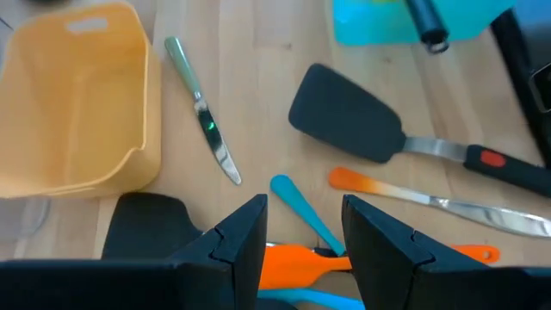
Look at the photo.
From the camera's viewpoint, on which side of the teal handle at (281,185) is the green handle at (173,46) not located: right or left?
right
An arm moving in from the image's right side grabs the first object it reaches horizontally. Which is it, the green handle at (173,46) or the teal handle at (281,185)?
the teal handle
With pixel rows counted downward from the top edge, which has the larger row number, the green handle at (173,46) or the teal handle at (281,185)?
the teal handle
